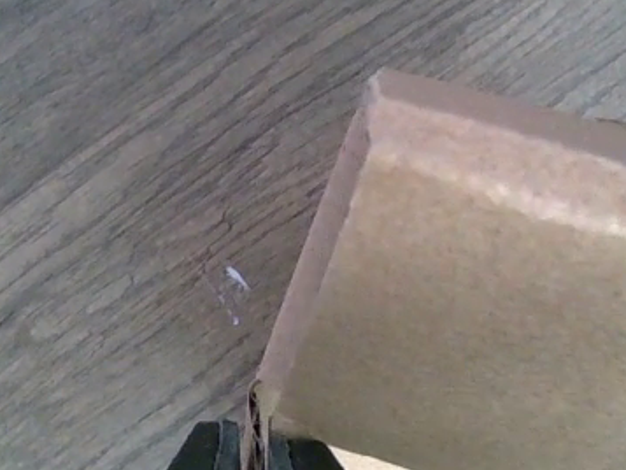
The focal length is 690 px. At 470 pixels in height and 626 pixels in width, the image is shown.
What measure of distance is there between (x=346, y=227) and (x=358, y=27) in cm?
23.1

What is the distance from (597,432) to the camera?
7.7 centimetres

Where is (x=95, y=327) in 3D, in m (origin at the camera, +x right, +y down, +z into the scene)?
(-0.088, 0.037, 0.272)

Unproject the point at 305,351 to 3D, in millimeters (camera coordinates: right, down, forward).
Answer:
(-1, 13, 80)

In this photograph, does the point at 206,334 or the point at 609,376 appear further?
the point at 206,334

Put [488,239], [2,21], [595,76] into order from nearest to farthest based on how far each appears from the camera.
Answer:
[488,239]
[2,21]
[595,76]

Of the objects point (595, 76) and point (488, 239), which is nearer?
point (488, 239)

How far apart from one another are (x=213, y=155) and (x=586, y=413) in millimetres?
218

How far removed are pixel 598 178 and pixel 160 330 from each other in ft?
0.76

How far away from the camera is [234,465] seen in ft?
0.26

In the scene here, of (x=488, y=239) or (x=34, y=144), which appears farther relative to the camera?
(x=34, y=144)

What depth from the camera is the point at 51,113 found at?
0.27m

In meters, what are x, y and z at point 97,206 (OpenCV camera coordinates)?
(-0.088, -0.012, 0.272)

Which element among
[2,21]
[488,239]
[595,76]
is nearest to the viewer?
[488,239]

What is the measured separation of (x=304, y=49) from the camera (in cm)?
27.9

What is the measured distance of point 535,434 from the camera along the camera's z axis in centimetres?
7.9

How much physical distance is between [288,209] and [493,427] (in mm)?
203

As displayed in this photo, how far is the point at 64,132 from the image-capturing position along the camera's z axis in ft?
0.89

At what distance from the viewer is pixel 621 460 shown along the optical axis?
7.9 centimetres

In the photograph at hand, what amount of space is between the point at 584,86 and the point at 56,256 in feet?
0.74

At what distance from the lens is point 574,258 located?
0.210ft

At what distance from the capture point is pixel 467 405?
8.0 centimetres

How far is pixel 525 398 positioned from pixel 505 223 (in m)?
0.02
